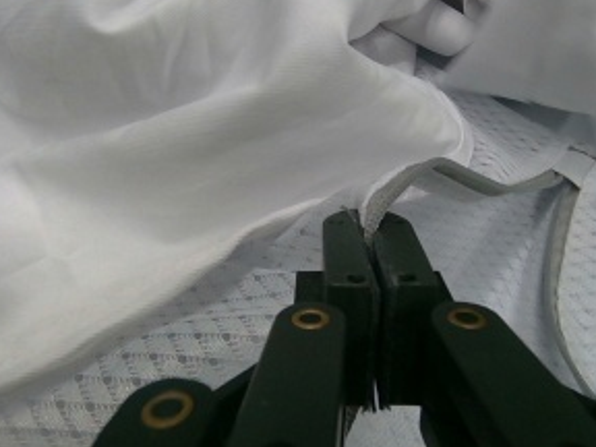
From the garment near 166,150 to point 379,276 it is four inches.
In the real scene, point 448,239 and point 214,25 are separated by five inches, point to point.
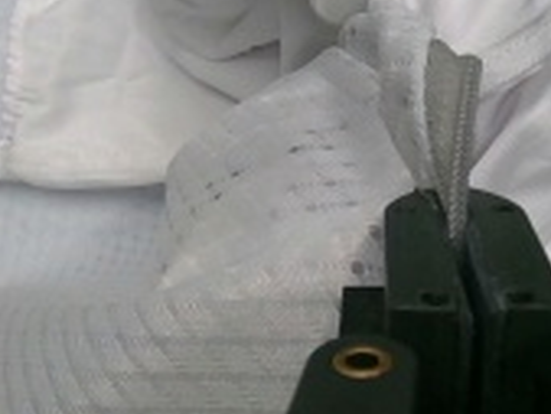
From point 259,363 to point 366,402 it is four inches.
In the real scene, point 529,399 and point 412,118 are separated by three inches, point to point.
